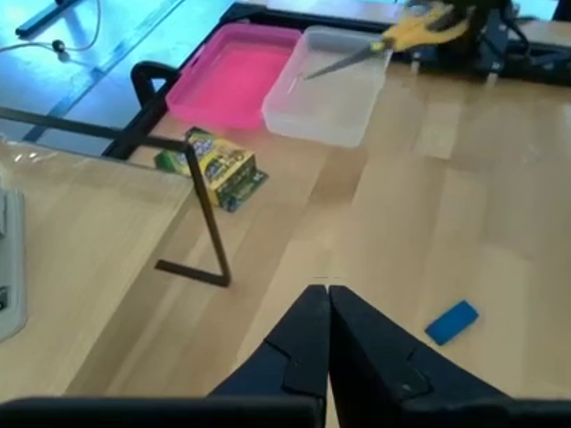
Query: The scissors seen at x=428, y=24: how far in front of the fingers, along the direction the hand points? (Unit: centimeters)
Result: 37.3 cm along the approach axis.
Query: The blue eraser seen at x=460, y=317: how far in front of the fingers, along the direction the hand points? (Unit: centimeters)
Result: 26.8 cm along the approach axis.
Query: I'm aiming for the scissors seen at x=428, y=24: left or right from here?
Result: Hmm, right.
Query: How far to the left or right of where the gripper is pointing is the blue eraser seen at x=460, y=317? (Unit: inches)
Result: It's 5.9 in right.
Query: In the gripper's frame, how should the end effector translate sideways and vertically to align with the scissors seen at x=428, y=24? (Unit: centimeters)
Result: It's 12.5 cm right and 9.3 cm up.
